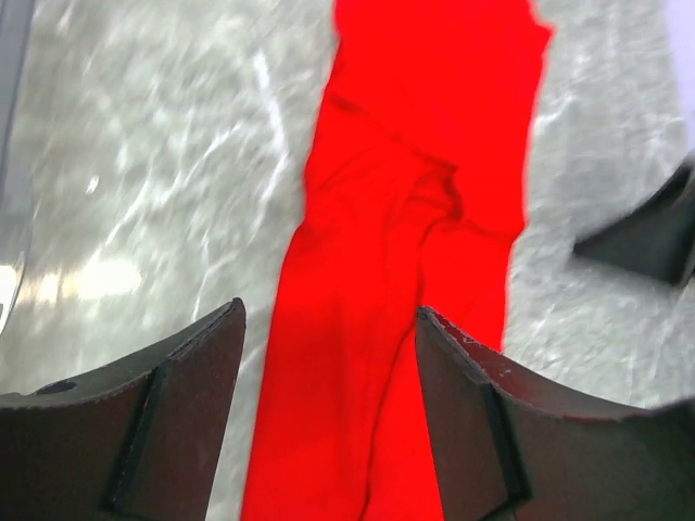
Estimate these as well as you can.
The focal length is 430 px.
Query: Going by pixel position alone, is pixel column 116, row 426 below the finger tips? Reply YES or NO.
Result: YES
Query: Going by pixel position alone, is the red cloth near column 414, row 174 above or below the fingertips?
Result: above
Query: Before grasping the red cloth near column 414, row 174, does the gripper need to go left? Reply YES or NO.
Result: NO
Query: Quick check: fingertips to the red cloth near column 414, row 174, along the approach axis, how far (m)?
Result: 0.242
